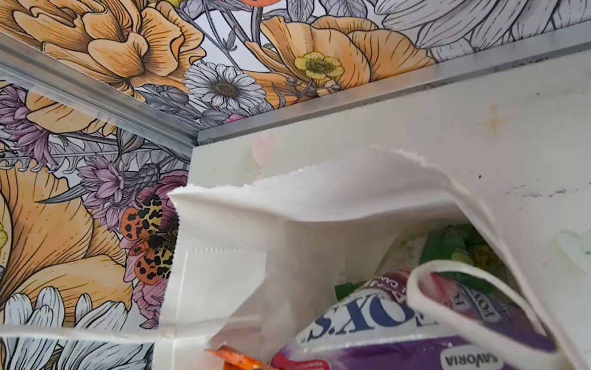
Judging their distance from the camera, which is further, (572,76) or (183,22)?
(183,22)

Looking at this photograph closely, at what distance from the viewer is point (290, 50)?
17.19 inches

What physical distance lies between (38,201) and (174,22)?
0.324 m

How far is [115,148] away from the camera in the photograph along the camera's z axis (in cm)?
62.7

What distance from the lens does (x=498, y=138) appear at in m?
0.325

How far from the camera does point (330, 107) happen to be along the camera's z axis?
0.495 meters

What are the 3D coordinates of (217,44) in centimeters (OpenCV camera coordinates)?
(-9.5, -16.3, 45.3)

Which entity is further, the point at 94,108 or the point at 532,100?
the point at 94,108

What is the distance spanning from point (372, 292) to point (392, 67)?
0.339m

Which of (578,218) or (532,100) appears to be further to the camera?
(532,100)

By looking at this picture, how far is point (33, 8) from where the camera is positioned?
0.449 metres

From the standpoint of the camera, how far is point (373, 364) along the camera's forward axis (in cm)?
14.1

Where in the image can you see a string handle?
[476,332]

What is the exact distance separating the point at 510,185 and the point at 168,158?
1.973 feet

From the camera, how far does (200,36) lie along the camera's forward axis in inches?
17.40

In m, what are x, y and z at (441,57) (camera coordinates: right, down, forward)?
(0.178, -0.142, 0.403)

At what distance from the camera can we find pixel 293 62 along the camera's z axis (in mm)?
459

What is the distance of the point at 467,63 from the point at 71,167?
58.7 centimetres

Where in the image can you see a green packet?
(454, 243)
